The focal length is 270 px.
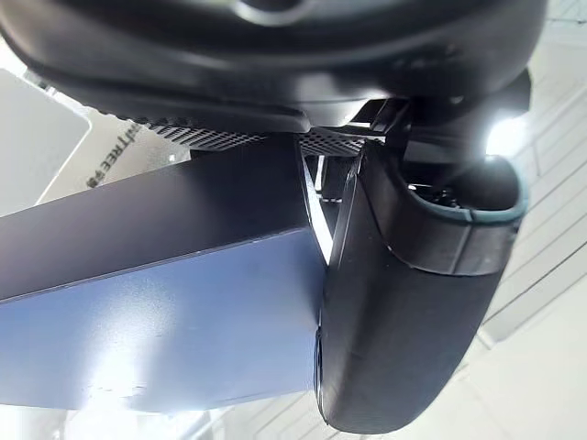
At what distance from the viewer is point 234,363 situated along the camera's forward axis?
0.390 feet

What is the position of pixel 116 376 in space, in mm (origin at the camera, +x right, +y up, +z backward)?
(-79, -60, -116)

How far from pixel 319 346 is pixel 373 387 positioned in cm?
2.5

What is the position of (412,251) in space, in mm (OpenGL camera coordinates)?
(18, -3, -46)

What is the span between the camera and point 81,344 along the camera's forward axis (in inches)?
3.76

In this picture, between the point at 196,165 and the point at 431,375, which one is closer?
the point at 431,375

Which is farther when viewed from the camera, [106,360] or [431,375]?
[106,360]

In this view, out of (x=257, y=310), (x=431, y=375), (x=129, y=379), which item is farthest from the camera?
(x=129, y=379)

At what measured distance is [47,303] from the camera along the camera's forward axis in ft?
0.26

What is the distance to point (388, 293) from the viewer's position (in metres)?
0.05

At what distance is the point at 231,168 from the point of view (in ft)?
0.28

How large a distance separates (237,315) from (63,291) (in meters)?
0.05

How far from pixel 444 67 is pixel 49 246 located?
0.11 metres

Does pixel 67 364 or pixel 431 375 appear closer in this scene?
pixel 431 375

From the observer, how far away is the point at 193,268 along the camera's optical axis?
0.07 meters

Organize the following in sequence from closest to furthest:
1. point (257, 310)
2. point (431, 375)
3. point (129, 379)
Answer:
point (431, 375), point (257, 310), point (129, 379)

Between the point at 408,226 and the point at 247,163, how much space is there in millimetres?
57

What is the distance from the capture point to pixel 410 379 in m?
0.07

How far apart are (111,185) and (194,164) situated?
32 mm

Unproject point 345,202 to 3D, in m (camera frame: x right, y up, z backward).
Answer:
(0.009, 0.007, -0.063)

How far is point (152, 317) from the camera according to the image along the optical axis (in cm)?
8.7

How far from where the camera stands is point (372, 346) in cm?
6.1
